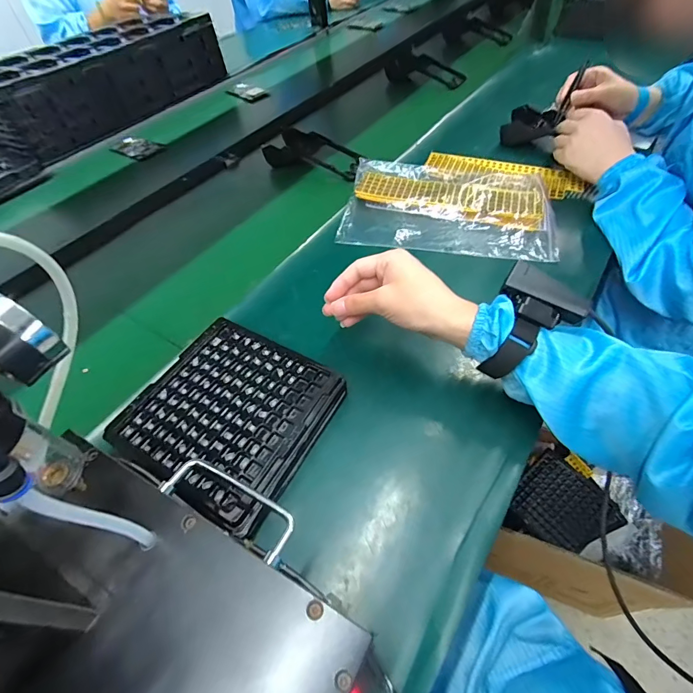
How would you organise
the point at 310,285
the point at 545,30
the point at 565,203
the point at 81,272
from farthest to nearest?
1. the point at 545,30
2. the point at 81,272
3. the point at 565,203
4. the point at 310,285

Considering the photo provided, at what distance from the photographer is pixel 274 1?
1.477 metres

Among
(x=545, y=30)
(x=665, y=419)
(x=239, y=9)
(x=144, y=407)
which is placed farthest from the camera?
(x=239, y=9)

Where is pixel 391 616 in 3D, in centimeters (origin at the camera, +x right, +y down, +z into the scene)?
(3.2, 19.5, 28.3)

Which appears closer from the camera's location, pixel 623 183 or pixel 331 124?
pixel 623 183

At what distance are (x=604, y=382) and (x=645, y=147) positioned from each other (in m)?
0.593

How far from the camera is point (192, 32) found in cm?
97.2

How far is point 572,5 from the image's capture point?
927 millimetres

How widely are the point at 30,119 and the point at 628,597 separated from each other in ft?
4.784

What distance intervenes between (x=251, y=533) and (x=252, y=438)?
0.248 ft

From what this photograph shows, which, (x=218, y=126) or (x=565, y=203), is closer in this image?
(x=565, y=203)

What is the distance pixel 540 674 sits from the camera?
0.385m

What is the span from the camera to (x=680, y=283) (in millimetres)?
462

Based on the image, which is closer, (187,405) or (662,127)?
(187,405)

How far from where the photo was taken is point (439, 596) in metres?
0.288

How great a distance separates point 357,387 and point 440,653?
22.9cm

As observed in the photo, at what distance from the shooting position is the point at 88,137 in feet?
2.892

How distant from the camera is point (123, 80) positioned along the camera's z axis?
88.8 cm

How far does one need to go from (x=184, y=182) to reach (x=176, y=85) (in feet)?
1.581

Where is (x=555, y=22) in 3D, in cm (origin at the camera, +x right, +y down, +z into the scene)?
(51.8, -80.1, 96.8)

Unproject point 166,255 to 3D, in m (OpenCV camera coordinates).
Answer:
(-0.349, -0.176, 0.758)

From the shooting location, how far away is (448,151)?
68.9cm

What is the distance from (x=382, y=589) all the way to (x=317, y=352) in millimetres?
238
